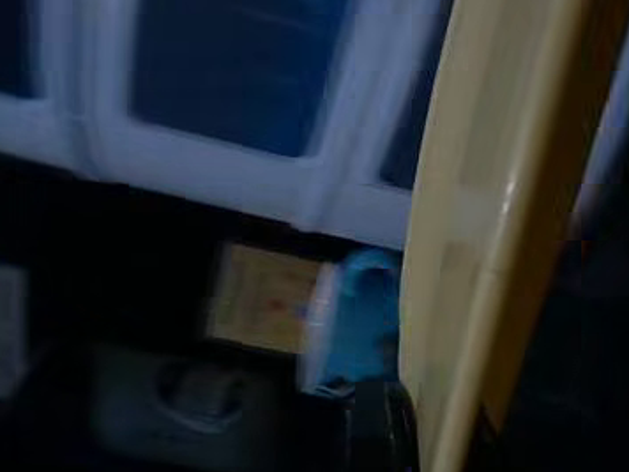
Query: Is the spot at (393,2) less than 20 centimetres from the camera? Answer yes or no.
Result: no
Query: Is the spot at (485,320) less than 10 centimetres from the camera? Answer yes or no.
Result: yes
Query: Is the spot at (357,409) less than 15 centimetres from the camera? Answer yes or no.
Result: yes
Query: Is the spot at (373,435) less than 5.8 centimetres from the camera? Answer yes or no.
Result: no
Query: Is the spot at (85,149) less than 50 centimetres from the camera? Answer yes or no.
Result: yes
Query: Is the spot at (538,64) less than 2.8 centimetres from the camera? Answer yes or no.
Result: no
